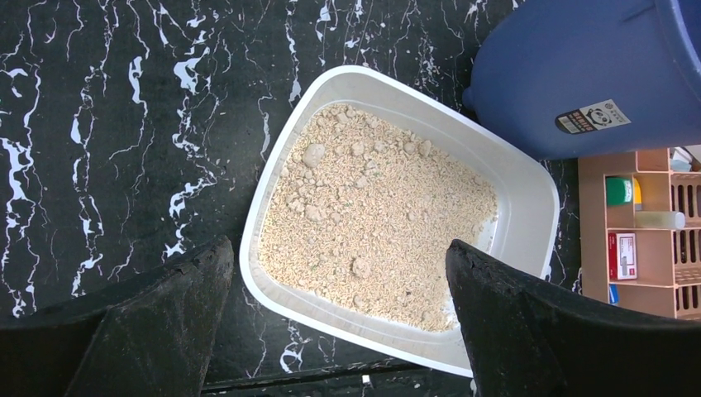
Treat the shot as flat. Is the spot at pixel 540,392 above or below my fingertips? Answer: below
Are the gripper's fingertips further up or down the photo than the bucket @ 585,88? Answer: down
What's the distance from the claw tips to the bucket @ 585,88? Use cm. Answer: 31.4
